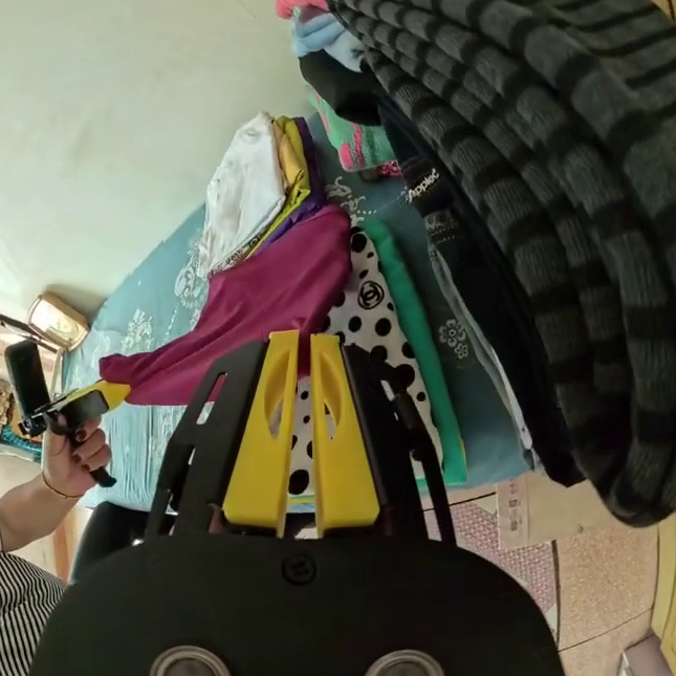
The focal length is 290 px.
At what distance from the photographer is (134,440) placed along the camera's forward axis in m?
0.931

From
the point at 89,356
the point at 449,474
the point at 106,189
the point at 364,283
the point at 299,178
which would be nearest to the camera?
the point at 449,474

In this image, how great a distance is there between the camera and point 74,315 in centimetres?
157.7

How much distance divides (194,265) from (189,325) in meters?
0.287

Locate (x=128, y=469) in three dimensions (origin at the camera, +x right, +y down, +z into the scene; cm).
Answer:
(-82.0, 52.5, 90.3)

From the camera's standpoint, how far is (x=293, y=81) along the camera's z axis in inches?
34.85

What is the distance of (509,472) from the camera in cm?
39.9

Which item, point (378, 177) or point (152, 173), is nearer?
point (378, 177)

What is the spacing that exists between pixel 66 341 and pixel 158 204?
1574 millimetres

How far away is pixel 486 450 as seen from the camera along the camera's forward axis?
0.414 meters

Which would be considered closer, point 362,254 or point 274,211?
point 362,254

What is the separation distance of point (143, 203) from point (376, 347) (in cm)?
143.4

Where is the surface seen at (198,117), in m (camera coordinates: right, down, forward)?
(-0.541, -0.909, 0.914)

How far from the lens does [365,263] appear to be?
0.497m

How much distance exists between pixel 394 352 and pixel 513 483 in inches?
35.13

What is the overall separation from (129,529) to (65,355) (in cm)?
177.6

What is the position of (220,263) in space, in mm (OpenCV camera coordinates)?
(-325, -210, 762)

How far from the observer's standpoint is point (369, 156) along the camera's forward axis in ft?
1.851

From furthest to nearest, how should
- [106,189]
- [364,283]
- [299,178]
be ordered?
[106,189]
[299,178]
[364,283]

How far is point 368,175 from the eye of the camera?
2.242 feet

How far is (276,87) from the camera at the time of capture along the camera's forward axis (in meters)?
0.893

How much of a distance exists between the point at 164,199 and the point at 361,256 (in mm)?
1248

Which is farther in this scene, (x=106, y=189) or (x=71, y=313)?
(x=71, y=313)
